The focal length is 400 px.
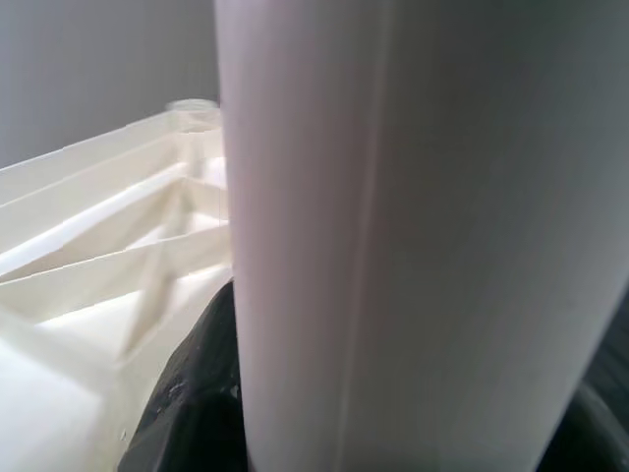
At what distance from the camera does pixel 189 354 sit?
0.064 metres

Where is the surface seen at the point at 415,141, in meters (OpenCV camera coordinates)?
(0.011, -0.010, 0.043)

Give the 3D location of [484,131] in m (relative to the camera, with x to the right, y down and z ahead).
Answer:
(0.018, -0.011, 0.042)

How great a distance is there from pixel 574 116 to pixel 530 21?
1.1 centimetres

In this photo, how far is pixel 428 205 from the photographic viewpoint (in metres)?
0.045

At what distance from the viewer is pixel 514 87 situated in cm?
4.0

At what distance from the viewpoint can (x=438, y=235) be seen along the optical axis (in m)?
0.047

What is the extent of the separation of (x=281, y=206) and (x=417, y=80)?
0.023 meters

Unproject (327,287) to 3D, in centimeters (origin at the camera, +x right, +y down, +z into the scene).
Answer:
(0.2, 0.7, 5.2)

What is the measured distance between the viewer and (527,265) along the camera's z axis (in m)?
0.048

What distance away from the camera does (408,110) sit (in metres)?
0.042

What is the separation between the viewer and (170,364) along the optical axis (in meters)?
0.065

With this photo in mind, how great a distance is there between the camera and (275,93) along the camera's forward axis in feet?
0.158

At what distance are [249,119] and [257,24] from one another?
1.1 centimetres

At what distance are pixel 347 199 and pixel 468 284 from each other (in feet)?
0.060

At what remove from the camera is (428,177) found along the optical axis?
0.044 meters

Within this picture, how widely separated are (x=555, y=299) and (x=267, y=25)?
0.049m

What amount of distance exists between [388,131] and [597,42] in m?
0.022

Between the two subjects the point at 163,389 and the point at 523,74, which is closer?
the point at 523,74
